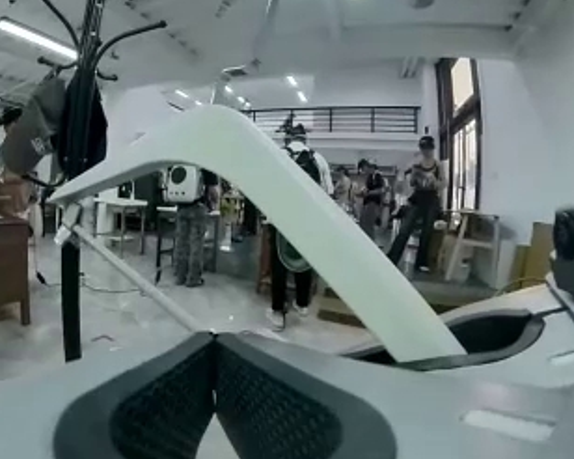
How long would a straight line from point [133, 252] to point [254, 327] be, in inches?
roughly 101.4 in
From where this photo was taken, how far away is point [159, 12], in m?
roughly 2.282 m
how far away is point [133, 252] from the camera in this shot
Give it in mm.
roughly 3804 mm
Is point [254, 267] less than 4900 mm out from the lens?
yes
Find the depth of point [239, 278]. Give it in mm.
roughly 3454 mm
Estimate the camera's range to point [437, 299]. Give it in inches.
roughly 110.0 in
